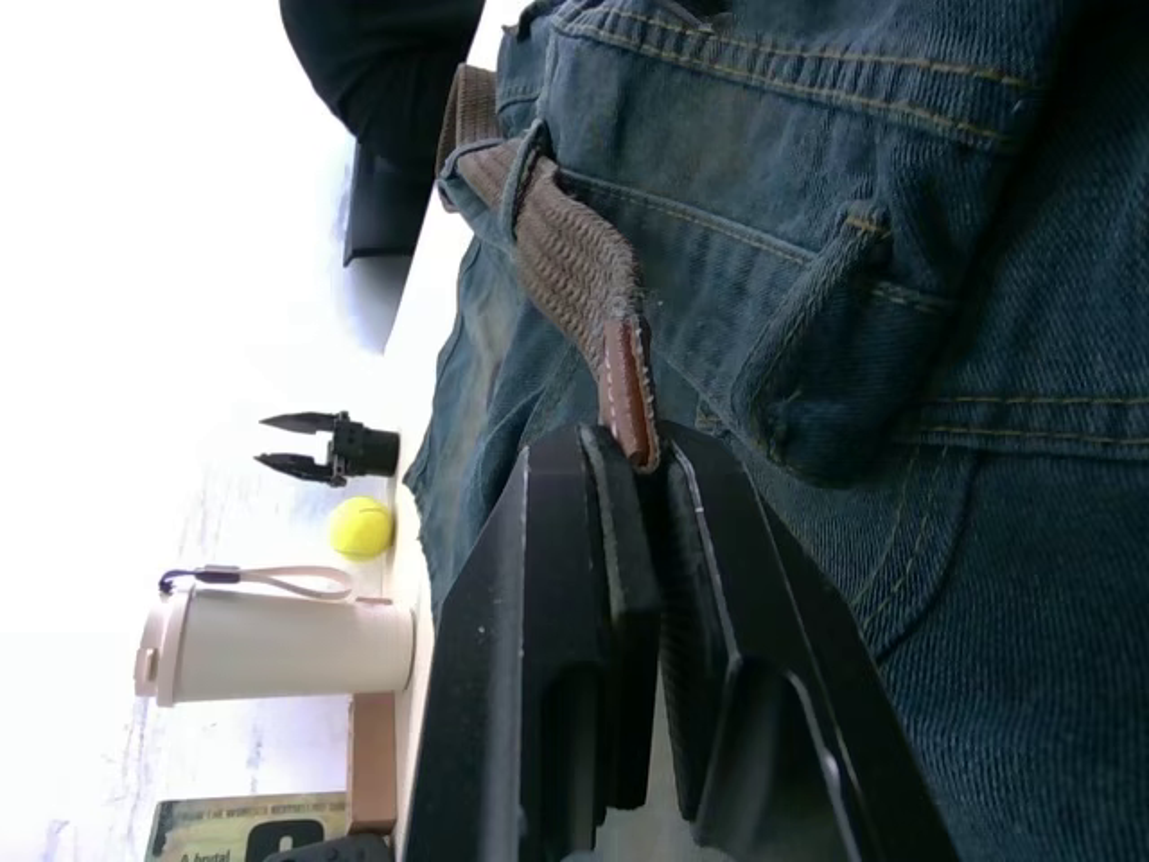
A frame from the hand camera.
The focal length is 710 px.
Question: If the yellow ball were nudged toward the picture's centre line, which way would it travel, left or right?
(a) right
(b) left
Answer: a

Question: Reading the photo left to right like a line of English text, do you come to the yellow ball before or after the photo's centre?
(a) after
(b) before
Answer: b

